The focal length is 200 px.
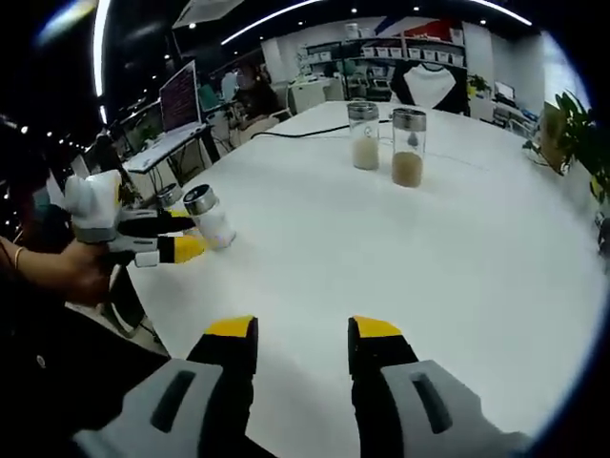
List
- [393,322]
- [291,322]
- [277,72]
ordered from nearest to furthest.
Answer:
[393,322]
[291,322]
[277,72]

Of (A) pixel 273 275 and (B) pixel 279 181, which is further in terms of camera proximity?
(B) pixel 279 181

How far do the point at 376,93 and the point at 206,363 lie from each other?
4.70 metres

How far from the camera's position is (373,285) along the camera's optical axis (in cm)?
19.6

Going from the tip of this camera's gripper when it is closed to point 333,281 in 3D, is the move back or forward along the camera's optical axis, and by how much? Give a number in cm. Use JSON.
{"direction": "forward", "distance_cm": 8.3}

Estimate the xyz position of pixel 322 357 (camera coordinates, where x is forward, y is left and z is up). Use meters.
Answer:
(0.154, -0.018, -0.116)

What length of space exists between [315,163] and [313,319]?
32.7cm

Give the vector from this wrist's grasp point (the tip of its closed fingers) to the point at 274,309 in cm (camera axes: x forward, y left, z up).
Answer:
(7.2, 4.1, -3.0)

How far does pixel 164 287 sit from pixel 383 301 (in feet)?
0.99

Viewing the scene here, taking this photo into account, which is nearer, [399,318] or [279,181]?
[399,318]

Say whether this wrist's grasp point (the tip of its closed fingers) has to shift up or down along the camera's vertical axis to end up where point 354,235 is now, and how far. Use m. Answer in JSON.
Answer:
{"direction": "up", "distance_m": 0.047}

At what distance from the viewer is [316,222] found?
0.28m

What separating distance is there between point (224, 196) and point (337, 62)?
12.336ft

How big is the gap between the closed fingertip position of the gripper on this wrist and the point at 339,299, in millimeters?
74

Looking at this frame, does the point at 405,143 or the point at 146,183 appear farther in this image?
the point at 146,183

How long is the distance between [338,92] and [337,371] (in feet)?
13.99

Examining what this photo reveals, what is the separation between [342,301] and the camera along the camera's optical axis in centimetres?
19.2

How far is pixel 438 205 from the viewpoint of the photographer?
0.838 feet

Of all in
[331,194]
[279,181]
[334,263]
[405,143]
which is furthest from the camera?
[279,181]

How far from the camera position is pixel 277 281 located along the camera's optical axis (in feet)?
0.74

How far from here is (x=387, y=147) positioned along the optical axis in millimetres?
421

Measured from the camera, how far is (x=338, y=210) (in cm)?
29.2

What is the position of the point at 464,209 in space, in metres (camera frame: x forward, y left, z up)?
(0.237, -0.252, 0.030)

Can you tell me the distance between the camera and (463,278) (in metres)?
0.17

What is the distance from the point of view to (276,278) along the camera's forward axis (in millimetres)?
229

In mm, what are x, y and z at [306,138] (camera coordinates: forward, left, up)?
(551, -11, 265)
